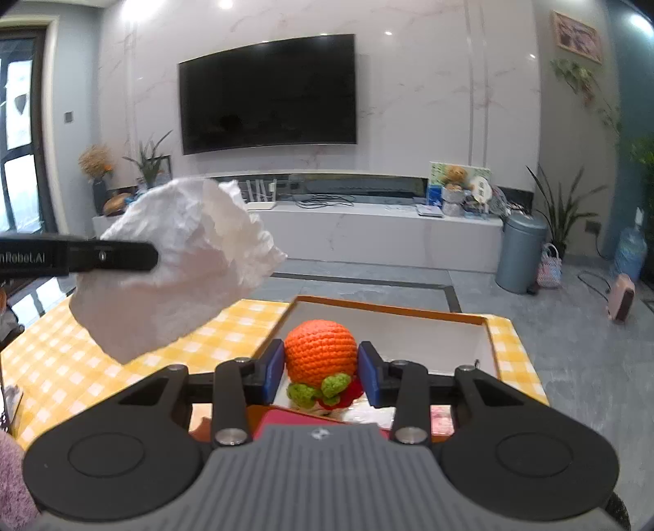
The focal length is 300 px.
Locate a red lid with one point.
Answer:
[299,419]

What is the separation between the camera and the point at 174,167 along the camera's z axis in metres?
1.99

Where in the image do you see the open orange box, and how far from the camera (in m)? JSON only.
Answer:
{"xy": [388, 313], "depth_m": 0.432}

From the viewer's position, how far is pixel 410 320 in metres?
0.43

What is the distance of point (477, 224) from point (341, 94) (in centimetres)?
104.7

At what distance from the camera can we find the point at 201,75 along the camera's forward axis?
155.5 centimetres

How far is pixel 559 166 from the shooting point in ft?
4.76

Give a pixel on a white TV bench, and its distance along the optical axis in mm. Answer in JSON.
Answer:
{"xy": [368, 233], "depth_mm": 1698}

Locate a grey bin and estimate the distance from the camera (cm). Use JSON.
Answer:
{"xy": [519, 253], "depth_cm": 135.2}

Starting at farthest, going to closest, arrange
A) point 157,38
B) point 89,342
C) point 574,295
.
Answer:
point 157,38 → point 574,295 → point 89,342

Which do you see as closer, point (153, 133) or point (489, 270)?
point (489, 270)

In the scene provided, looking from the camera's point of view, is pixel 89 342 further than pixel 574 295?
No

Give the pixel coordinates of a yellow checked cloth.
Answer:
(61,364)

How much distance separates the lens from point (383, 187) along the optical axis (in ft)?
5.96

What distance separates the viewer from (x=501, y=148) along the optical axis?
1520 millimetres

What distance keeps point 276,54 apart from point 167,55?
0.95m

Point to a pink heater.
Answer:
(621,296)

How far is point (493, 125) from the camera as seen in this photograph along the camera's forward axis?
147.0 centimetres

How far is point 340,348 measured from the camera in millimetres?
128

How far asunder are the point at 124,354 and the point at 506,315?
4.849ft

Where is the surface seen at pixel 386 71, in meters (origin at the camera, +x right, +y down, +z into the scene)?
(0.360, -1.192, 1.469)

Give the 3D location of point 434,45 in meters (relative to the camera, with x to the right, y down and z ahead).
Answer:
(0.644, -1.346, 1.327)

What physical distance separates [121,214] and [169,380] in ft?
8.41
